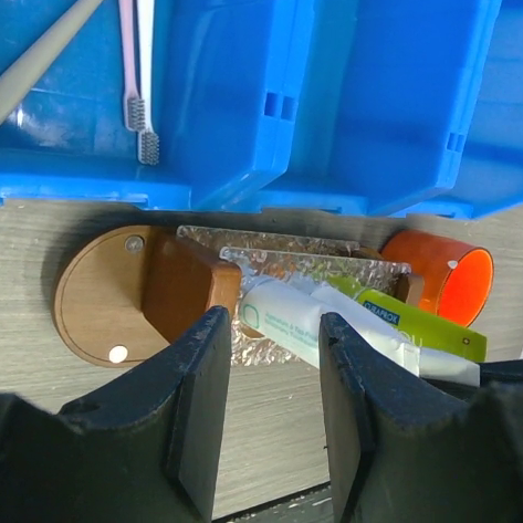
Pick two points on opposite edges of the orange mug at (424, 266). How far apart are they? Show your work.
Actual size ≈ 11.6 cm
Edges: (382, 249), (487, 293)
Size in the image = sqrt((487 - 382)^2 + (293 - 249)^2) = 114 px
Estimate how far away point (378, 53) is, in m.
0.362
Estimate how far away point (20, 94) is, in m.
0.251
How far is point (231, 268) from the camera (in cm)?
25.9
